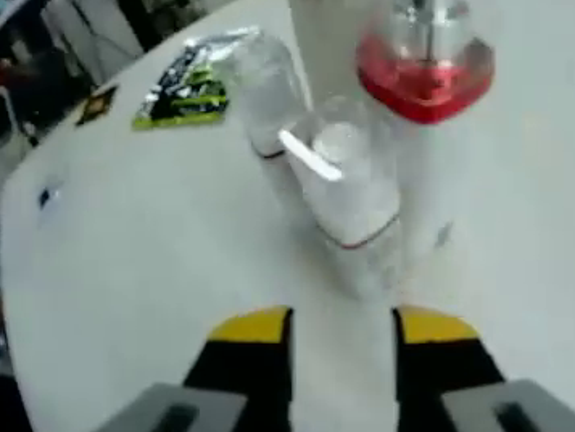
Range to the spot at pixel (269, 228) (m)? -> about 0.224 m
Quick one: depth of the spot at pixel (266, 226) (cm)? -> about 22.5 cm
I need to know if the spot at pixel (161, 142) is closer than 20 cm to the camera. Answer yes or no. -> no
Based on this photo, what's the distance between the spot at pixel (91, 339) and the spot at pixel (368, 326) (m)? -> about 0.204 m
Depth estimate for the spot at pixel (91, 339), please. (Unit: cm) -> about 21.8 cm
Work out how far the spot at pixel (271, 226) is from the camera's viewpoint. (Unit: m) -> about 0.224 m
